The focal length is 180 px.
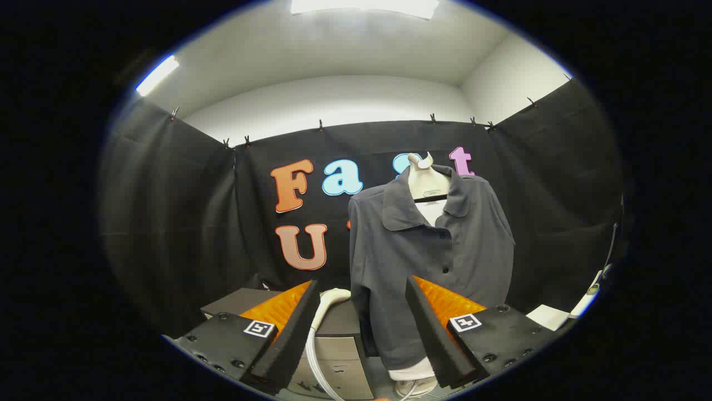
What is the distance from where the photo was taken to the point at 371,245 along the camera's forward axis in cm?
39.5

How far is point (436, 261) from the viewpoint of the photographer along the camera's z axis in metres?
0.37

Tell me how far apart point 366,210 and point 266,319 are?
0.37 m

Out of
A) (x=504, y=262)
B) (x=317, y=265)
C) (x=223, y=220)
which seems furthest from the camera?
(x=317, y=265)

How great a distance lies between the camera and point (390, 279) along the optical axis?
36.9 cm

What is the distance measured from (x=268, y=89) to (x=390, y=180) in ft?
5.67

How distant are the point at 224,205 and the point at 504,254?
1.31 m

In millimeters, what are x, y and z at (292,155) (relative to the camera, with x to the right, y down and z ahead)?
(-444, -354, 1071)

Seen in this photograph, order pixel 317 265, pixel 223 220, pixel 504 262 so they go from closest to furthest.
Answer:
pixel 504 262 < pixel 223 220 < pixel 317 265

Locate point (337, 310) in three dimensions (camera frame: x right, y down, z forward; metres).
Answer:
(-0.079, 0.413, 0.491)

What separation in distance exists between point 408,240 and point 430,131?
1110 mm

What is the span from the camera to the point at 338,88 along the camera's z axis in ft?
4.48

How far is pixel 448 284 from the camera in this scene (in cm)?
34.8

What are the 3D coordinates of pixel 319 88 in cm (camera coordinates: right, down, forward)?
(-40.1, -125.9, 135.5)

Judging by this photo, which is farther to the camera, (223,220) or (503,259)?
(223,220)

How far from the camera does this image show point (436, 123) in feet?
3.83

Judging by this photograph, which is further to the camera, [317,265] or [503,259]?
[317,265]

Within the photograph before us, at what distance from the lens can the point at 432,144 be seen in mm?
1132

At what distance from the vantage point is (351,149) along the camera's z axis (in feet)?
3.60

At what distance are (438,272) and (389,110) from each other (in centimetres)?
147.1

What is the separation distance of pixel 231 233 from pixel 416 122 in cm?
152.0

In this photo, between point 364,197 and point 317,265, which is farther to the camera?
point 317,265

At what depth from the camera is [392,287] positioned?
0.36m
